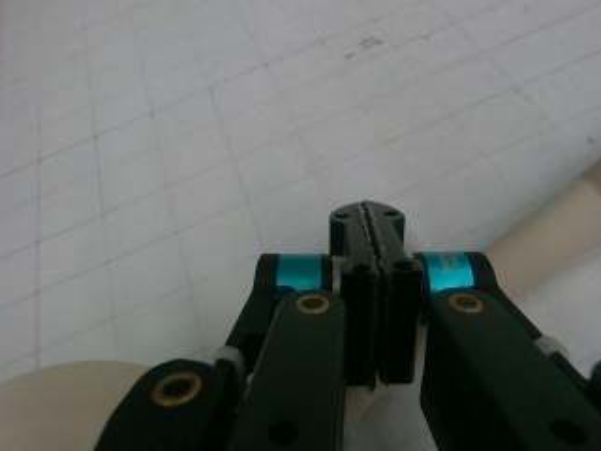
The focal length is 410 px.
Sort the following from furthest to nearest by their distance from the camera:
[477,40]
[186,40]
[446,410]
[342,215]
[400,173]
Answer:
[186,40] → [477,40] → [400,173] → [342,215] → [446,410]

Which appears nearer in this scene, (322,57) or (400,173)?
(400,173)

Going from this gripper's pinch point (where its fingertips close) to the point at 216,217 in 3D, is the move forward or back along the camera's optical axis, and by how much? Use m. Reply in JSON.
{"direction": "forward", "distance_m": 0.018}

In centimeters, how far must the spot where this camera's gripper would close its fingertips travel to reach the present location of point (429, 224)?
2.2

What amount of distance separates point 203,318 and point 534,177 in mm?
101

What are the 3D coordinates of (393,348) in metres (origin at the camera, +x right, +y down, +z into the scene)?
(0.017, 0.023, 0.074)

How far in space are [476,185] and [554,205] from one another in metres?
0.021

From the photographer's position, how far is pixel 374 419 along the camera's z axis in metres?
0.086

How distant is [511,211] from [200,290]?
0.295ft

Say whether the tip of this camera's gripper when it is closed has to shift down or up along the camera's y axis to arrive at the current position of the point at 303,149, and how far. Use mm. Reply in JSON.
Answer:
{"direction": "up", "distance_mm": 31}

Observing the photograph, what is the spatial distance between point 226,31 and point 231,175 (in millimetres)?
80

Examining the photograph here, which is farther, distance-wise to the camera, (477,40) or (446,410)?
(477,40)

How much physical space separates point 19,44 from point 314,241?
19.7 centimetres

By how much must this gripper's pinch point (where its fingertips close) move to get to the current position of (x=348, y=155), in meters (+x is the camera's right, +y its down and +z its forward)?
(0.001, -0.029, 0.019)

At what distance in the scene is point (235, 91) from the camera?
0.157 metres

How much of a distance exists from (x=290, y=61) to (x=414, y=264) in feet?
0.377

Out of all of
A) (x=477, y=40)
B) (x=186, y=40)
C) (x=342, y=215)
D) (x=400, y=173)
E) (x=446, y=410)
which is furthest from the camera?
(x=186, y=40)

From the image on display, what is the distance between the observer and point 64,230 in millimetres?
142

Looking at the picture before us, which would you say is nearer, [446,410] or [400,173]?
[446,410]

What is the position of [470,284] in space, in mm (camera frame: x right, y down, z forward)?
(31, 11, 73)

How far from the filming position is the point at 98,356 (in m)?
0.116

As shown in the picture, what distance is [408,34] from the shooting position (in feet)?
0.498

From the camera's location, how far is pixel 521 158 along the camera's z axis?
11.6cm

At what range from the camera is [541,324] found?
3.68 inches

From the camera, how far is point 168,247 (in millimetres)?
129

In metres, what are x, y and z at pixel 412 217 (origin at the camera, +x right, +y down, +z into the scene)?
(0.032, -0.002, 0.115)

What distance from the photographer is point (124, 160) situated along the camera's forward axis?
15.2 centimetres
